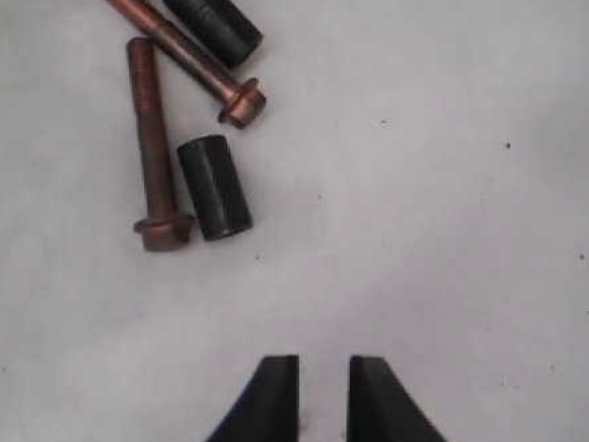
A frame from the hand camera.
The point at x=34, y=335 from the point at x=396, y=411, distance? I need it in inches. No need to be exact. 6in
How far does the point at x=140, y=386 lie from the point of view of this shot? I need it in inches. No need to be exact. 9in
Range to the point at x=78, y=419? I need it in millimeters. 210mm
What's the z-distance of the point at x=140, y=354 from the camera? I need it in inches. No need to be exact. 9in
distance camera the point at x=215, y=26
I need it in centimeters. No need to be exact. 24cm
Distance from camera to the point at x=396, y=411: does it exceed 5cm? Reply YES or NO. YES
